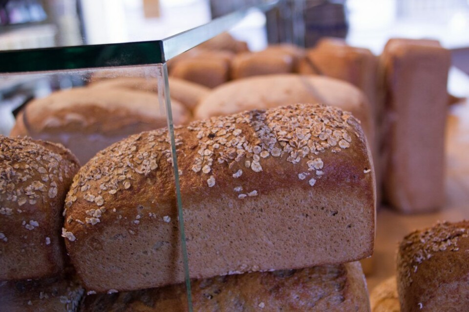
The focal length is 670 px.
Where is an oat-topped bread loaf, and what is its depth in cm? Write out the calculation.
Position in the image: (224, 199)
Edge pixels: (63, 231), (371, 172)
Apparent size = √((371 - 63)² + (231 - 172)²) = 314 px
Actual size ≈ 24.0 cm
Depth = focal length · actual size / apparent size = 670 · 24.0 / 314 = 51.2 cm
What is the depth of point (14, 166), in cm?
49.8
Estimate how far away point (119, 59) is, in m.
0.438
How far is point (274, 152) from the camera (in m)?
0.505
